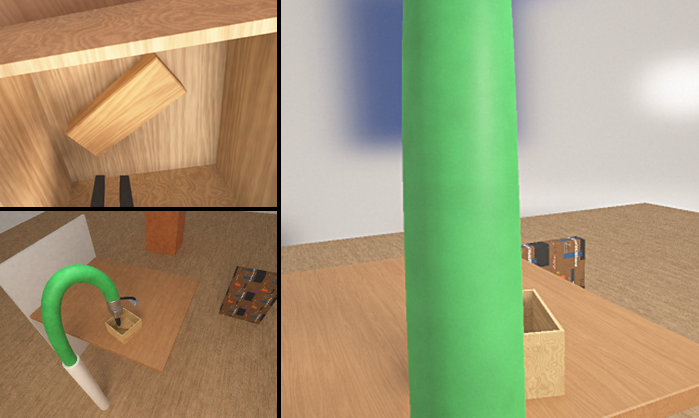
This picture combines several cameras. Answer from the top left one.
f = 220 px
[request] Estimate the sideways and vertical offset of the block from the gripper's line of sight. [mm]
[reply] right: 9 and up: 38
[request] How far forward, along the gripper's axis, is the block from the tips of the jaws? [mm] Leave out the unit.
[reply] 31
